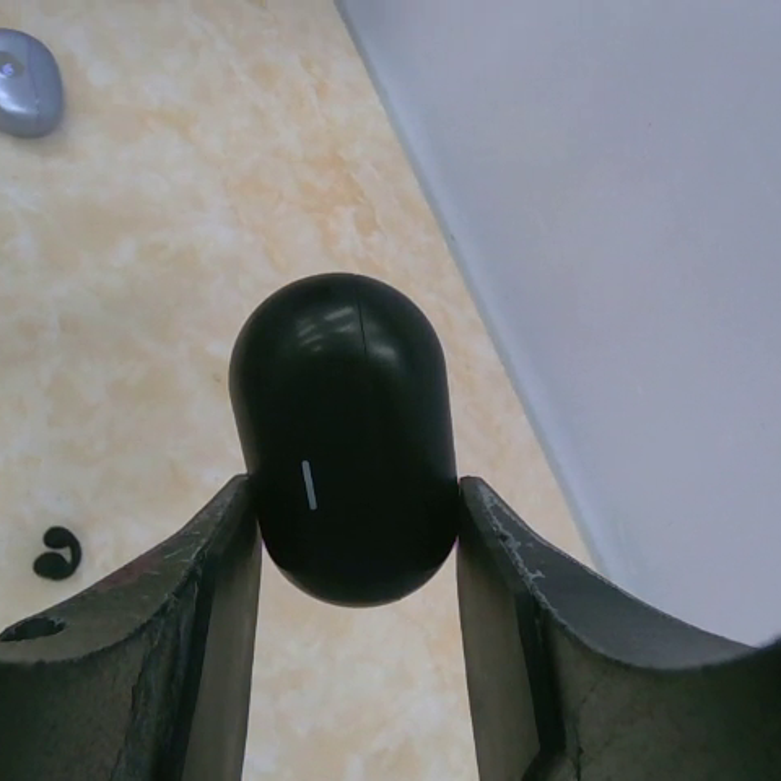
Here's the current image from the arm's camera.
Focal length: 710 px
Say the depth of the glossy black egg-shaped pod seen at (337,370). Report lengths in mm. 117 millimeters.
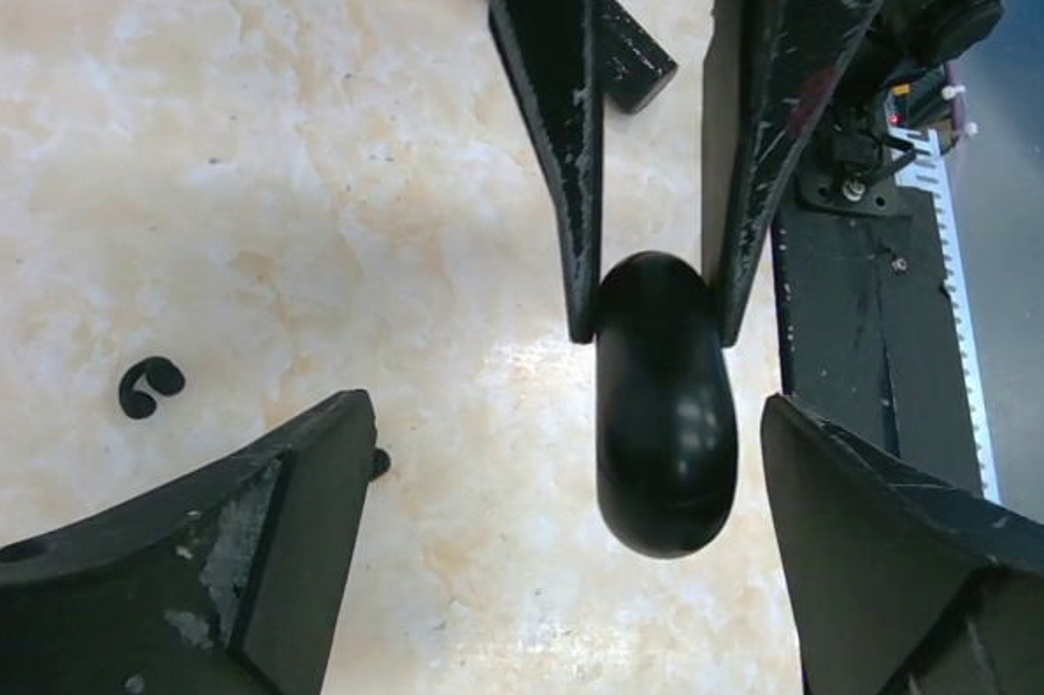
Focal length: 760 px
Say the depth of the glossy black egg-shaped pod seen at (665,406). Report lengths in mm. 125 millimeters.
